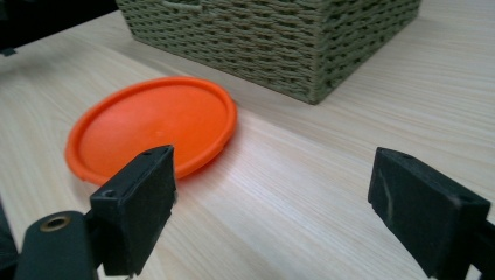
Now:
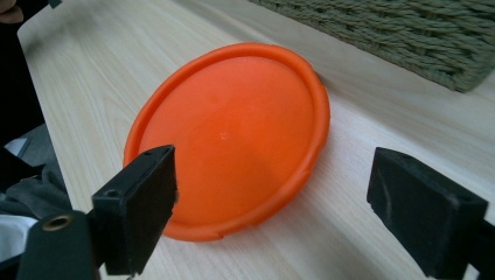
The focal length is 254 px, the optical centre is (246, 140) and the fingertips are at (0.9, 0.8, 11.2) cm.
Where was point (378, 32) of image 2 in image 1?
[266, 71]
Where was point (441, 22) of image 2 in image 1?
[293, 62]
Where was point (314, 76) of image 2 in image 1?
[230, 98]
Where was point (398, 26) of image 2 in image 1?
[275, 66]
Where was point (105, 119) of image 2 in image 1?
[51, 132]
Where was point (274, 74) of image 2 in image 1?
[201, 96]
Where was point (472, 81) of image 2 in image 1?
[314, 95]
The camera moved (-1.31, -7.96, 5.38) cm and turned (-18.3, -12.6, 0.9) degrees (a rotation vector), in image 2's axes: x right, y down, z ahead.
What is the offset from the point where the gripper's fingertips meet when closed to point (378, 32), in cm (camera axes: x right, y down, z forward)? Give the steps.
In image 1: (266, 71)
Lens distortion: small
With the camera's turn undone = (266, 71) rotated by (18.3, 12.6, -0.9) degrees = (331, -35)
Shift in y = -35 - 32 = -67 px
Pixels from centre = -35 - 140 = -175 px
Depth = (focal length · move down - pixels from centre · move ahead) / shift = (254 · (-7.96) - (-175) · 5.38) / (-67) = (-2021.84 - (-941.5)) / (-67) = -1080.34 / (-67) = 16.1 cm
Right of the camera ≈ 8.5 cm
Down from the camera ≈ -7.0 cm
From the fingertips = (right, down, depth) - fingertips = (8.5, -7.0, 16.1) - (0.9, 0.8, 11.2) = (7.6, -7.8, 4.9) cm
Would closing now pinch that exact spot? no
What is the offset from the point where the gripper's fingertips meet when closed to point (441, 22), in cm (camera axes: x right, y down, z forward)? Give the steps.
In image 1: (293, 62)
Lens distortion: small
With the camera's turn undone = (293, 62) rotated by (18.3, 12.6, -0.9) degrees = (367, -53)
Shift in y = -53 - 22 = -75 px
Pixels from centre = -53 - 140 = -193 px
Depth = (focal length · move down - pixels from centre · move ahead) / shift = (254 · (-7.96) - (-193) · 5.38) / (-75) = (-2021.84 - (-1038.34)) / (-75) = -983.5 / (-75) = 13.1 cm
Right of the camera ≈ 10.2 cm
Down from the camera ≈ -6.2 cm
From the fingertips = (right, down, depth) - fingertips = (10.2, -6.2, 13.1) - (0.9, 0.8, 11.2) = (9.3, -7.0, 1.9) cm
Would closing now pinch that exact spot? no
